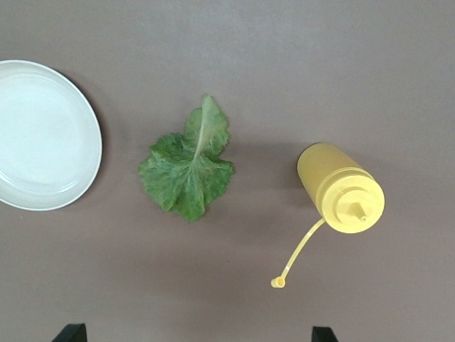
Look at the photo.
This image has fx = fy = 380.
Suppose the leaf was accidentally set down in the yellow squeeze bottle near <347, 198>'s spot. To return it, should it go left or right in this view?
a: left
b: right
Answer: a
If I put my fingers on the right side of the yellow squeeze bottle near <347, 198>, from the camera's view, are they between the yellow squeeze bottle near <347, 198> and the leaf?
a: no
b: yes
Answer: a
